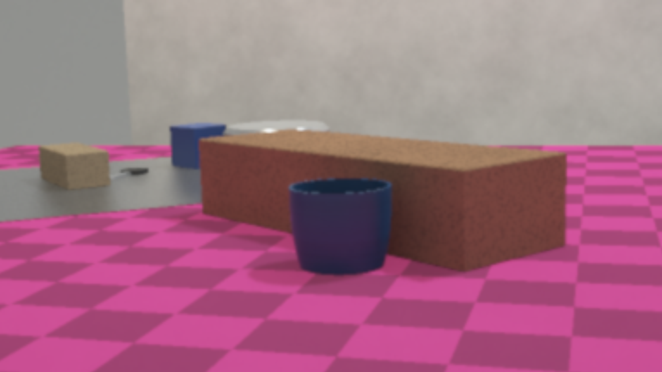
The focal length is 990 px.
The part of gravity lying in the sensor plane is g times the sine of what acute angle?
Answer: 81 degrees
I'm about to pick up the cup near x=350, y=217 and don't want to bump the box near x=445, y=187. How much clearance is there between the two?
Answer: 0.5 centimeters
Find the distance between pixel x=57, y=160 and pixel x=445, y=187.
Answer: 37.8 centimeters
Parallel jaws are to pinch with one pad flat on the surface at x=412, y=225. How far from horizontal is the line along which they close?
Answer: 0 degrees
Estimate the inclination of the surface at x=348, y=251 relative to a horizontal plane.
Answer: 81 degrees
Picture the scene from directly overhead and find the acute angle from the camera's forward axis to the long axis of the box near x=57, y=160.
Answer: 31 degrees
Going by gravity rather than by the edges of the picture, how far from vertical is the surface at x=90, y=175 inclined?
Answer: 0 degrees
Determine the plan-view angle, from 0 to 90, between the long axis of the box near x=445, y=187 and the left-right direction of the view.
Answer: 49 degrees
